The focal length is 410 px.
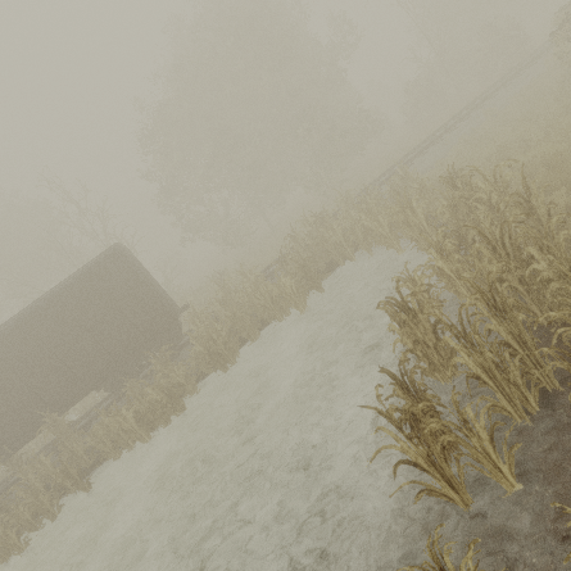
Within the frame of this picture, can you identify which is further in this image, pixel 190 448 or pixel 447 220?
pixel 190 448

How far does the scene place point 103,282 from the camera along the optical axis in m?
15.8

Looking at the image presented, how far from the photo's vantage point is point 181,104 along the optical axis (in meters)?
27.4

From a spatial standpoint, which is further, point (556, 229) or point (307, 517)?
point (556, 229)

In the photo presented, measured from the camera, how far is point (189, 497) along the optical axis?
31.8 feet

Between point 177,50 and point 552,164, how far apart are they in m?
31.0

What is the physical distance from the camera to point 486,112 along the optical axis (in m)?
17.6

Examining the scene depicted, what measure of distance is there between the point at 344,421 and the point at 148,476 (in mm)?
6967

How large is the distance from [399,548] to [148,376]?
45.6ft

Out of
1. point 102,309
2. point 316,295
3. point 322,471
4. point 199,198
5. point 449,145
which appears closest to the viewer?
point 322,471

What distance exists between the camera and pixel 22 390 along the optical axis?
15583mm

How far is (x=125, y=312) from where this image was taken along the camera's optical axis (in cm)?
1608

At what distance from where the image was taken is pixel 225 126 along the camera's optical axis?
24935mm

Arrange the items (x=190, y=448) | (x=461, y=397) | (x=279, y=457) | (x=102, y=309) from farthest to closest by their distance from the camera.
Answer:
(x=102, y=309) → (x=190, y=448) → (x=279, y=457) → (x=461, y=397)

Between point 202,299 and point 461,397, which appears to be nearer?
point 461,397

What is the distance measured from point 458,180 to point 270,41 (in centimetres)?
1909

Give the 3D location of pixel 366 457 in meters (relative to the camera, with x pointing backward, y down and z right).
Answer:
(-6.77, 2.75, 1.33)

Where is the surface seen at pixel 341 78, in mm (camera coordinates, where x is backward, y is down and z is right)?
(-27888, -14674, 4035)

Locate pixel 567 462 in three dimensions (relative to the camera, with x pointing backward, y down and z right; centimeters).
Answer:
(-449, 195, 314)

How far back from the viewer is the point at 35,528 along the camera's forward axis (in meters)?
13.5

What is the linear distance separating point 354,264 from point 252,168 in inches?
594

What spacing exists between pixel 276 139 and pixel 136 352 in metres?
16.8

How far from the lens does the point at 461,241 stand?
27.8 feet
